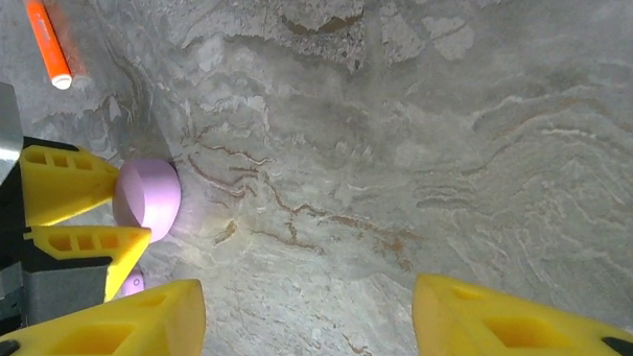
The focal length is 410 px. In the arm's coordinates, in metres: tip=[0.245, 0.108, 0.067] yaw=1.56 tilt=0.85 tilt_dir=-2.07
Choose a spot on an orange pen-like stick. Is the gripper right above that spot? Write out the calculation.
Orange pen-like stick: pixel (44, 31)
Where the gripper would land: (427, 239)
Offset right in the image ~ -0.369 m
Offset up in the image ~ 0.117 m
Image right, in the arm's axes = (cos(yaw), sin(yaw)) = (cos(1.56), sin(1.56)) = (0.011, 1.000)
Image up, in the arm's axes = (-sin(yaw), cos(yaw)) = (-1.000, 0.011)
Move = offset right * image right + offset up * image up = -0.369 * (0.011, 1.000) + 0.117 * (-1.000, 0.011) = (-0.121, -0.368) m
Target = tip + move = (0.245, 0.108) + (-0.121, -0.368) = (0.124, -0.260) m
Distance to move = sqrt((-0.121)**2 + (-0.368)**2) = 0.387 m
Lined up (within 0.02 m)? 0.387 >= 0.02, so no
